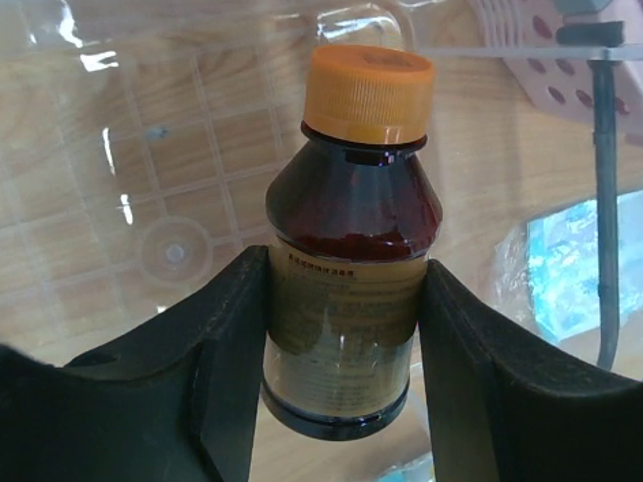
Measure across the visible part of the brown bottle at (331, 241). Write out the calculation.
True size ≈ 3.6 cm
Opposite edges: (277, 241), (431, 243)
Size in pixels = √((431 - 277)² + (243 - 241)²) = 154 px
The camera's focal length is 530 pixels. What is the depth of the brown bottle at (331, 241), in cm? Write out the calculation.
Distance from the camera = focal length · true size / size in pixels = 530 · 3.6 / 154 = 12.4 cm
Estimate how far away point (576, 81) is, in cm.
17.2
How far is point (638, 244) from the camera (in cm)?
25.1
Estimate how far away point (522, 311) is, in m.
0.240
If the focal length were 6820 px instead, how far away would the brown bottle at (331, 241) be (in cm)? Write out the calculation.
Distance from the camera = focal length · true size / size in pixels = 6820 · 3.6 / 154 = 159.4 cm
